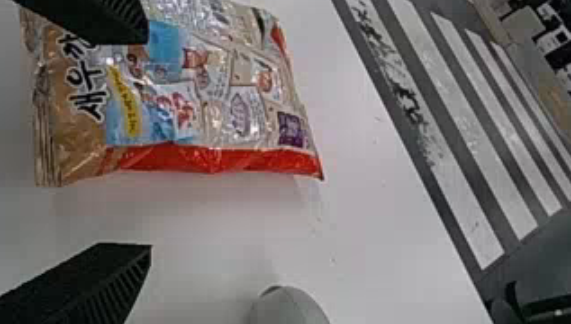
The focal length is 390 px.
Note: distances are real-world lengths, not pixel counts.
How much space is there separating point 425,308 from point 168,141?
11.75 inches

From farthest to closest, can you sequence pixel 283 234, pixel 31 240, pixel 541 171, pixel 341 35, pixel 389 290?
pixel 541 171, pixel 341 35, pixel 389 290, pixel 283 234, pixel 31 240

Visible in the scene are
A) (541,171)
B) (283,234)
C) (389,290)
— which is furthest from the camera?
(541,171)

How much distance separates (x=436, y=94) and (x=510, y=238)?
1.114 m

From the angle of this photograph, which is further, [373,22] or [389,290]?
[373,22]

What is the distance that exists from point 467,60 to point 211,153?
430.0 cm

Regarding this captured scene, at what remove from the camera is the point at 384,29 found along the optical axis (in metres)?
2.819

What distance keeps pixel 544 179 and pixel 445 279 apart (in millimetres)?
4051

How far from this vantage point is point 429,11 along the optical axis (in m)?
3.859

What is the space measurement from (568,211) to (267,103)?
14.539 ft

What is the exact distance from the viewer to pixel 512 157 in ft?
11.092

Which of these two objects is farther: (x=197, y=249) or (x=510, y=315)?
(x=510, y=315)

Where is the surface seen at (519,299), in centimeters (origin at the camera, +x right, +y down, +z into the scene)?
(131.3, 77.2, 219.4)

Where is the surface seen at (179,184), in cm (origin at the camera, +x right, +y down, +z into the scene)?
(-7.3, 1.5, 27.1)

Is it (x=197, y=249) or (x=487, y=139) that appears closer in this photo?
(x=197, y=249)

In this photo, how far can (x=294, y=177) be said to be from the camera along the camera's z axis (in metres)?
0.349

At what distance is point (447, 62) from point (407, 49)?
2.369ft

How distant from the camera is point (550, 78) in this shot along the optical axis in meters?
6.388

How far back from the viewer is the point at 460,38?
4177mm

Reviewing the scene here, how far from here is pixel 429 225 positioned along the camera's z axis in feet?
1.510

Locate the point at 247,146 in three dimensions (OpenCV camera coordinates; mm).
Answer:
(-26, -11, 273)

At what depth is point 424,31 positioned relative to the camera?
11.243 feet

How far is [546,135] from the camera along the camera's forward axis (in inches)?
186.16
